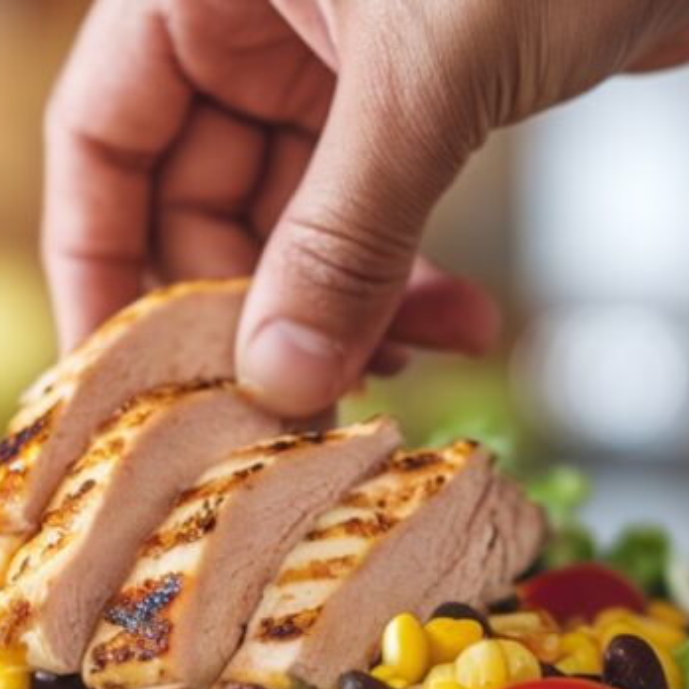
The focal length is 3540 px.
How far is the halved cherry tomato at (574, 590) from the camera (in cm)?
62.4
